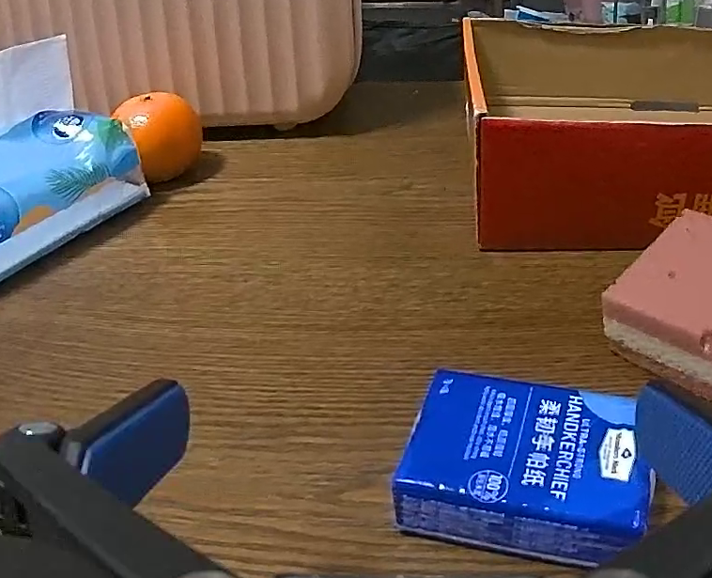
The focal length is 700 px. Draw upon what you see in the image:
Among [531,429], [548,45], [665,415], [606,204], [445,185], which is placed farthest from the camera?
[548,45]

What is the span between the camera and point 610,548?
180 millimetres

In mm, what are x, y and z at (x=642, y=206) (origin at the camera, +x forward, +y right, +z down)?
(320, 138, -38)

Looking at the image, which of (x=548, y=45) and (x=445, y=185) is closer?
(x=445, y=185)

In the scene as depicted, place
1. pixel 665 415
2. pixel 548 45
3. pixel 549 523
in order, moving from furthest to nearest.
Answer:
pixel 548 45 > pixel 549 523 > pixel 665 415

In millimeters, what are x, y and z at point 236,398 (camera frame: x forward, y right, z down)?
(269, -47, 43)

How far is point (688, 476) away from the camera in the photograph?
0.113 metres

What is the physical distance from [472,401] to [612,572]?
6.07 inches

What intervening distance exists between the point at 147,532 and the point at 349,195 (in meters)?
0.343

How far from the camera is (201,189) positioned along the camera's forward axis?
0.431 m

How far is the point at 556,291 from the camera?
313 mm

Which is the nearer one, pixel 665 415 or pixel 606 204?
pixel 665 415

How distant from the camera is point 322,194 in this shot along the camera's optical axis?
16.28 inches

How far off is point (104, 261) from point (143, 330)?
2.88 inches

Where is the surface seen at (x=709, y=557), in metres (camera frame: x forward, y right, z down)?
(0.065, 0.037, 0.030)

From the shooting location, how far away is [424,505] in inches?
7.72

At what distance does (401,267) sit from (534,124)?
9.3 cm

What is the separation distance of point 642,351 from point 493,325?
6.5 cm

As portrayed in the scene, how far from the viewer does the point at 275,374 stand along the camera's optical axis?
0.917ft

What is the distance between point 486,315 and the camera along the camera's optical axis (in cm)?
30.3

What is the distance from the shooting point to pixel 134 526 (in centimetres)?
7.6

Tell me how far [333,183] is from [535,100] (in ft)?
0.647

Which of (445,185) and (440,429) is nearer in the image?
(440,429)
